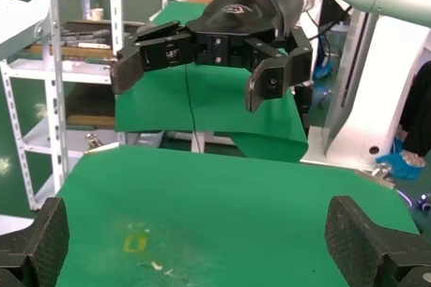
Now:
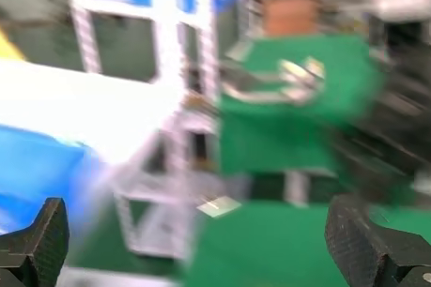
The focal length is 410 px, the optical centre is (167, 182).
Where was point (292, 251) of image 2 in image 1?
[164, 191]
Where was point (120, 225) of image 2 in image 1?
[23, 181]
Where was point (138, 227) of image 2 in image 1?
[42, 184]
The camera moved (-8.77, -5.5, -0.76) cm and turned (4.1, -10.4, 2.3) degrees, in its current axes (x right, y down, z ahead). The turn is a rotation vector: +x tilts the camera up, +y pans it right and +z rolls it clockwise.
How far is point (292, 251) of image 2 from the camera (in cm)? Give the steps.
Same point in image 1: (164, 191)
Lens distortion: small
With the camera's turn undone = (164, 191) rotated by (-4.1, 10.4, -2.3) degrees = (240, 219)
Parallax in x = 240 - 292 = -52 px
Pixels from centre = 240 - 167 = 73 px
Depth = (focal length · move right - pixels from centre · move ahead) / parallax = (410 · (-8.77) - 73 · (-0.76)) / (-52) = (-3595.7 - (-55.48)) / (-52) = -3540.22 / (-52) = 68.1 cm
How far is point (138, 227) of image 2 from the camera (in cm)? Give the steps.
Same point in image 1: (42, 184)
Lens distortion: small
With the camera's turn undone = (42, 184) rotated by (-4.1, 10.4, -2.3) degrees = (120, 216)
Parallax in x = 120 - 138 = -18 px
Pixels from centre = 120 - 167 = -47 px
Depth = (focal length · move right - pixels from centre · move ahead) / parallax = (410 · (-8.77) - (-47) · (-0.76)) / (-18) = (-3595.7 - 35.72) / (-18) = -3631.42 / (-18) = 201.7 cm
